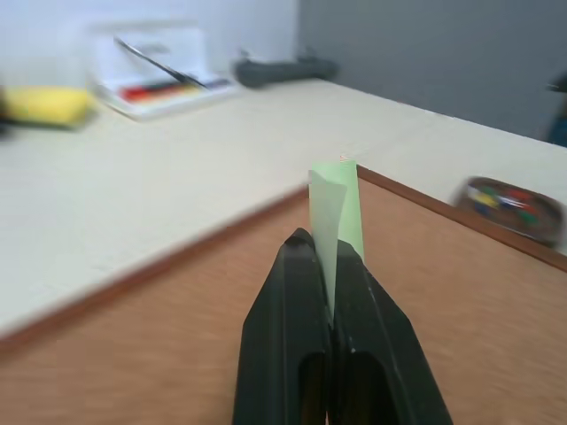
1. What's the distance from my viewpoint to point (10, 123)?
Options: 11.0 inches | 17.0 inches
17.0 inches
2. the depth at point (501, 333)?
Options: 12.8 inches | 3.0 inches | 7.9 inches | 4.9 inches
7.9 inches
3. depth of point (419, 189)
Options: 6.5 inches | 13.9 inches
13.9 inches
